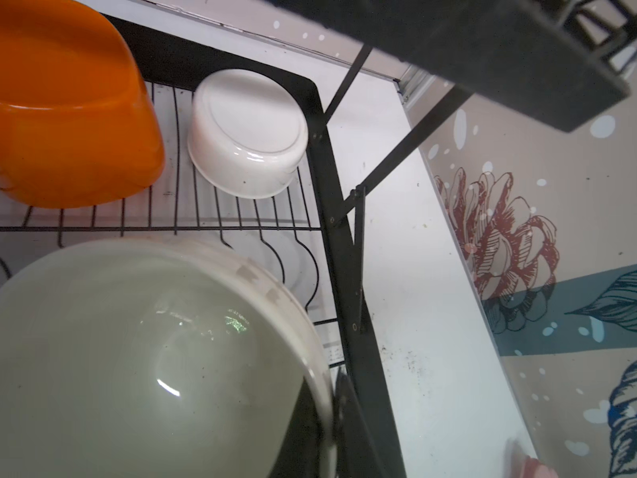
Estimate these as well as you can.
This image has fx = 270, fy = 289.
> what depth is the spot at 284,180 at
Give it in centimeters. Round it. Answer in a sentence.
The estimated depth of the spot at 284,180 from the camera is 26 centimeters.
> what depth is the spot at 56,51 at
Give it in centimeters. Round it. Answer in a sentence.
The estimated depth of the spot at 56,51 from the camera is 16 centimeters.
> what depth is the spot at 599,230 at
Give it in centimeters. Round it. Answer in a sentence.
The estimated depth of the spot at 599,230 from the camera is 32 centimeters.
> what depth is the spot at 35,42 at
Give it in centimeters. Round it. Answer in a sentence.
The estimated depth of the spot at 35,42 from the camera is 15 centimeters.
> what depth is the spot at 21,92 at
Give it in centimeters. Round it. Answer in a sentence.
The estimated depth of the spot at 21,92 from the camera is 14 centimeters.
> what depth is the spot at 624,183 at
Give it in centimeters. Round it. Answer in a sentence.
The estimated depth of the spot at 624,183 from the camera is 30 centimeters.
